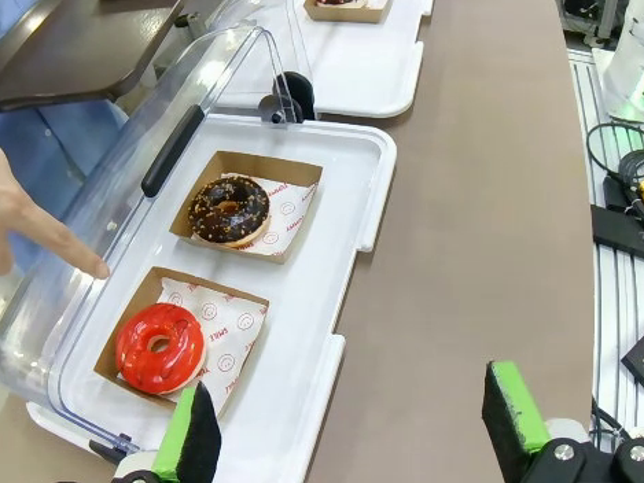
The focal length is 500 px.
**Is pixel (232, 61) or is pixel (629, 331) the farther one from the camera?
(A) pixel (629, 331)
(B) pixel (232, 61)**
(A) pixel (629, 331)

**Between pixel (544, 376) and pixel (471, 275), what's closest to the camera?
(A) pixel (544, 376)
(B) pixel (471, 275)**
(A) pixel (544, 376)

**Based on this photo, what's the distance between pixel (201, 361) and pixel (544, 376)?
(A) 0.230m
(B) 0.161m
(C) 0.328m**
(C) 0.328m

